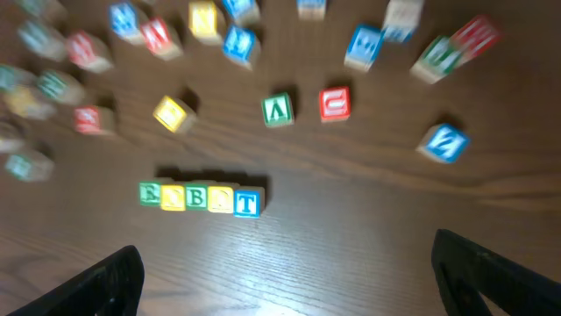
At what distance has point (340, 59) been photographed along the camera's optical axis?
0.326 metres

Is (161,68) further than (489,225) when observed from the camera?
Yes

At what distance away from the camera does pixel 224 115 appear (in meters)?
0.354

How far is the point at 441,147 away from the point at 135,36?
376mm

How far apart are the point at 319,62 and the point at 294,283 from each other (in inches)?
10.52

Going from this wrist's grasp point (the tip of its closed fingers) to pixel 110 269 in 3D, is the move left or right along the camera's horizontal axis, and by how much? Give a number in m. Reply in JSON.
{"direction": "left", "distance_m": 0.045}

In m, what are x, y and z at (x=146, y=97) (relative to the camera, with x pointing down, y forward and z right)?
(-0.077, 0.371, -0.171)

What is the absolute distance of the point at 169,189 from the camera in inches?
13.38

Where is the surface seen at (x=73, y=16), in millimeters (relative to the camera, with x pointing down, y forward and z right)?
(-191, 383, -278)

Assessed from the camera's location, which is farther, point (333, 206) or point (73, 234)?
point (73, 234)

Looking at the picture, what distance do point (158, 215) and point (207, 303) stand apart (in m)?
0.133

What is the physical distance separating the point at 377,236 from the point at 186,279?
0.252m

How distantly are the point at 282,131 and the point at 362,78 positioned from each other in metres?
0.109

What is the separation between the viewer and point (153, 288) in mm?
386

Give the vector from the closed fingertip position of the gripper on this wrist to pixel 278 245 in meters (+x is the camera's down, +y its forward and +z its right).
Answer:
(0.075, 0.257, 0.001)

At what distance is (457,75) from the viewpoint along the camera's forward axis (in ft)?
1.002

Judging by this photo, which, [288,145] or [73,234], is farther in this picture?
[73,234]

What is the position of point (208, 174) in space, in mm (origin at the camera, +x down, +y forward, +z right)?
(22, 362, -88)

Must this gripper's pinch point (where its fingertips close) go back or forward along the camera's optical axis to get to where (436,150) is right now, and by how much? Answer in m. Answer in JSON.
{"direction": "forward", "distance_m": 0.190}

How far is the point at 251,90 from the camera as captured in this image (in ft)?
1.135

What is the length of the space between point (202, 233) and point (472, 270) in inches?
13.26

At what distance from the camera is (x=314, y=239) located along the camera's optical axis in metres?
0.343

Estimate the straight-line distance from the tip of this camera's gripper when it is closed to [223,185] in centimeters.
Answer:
24.6

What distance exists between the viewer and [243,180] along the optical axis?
0.354 metres

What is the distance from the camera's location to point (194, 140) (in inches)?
14.27
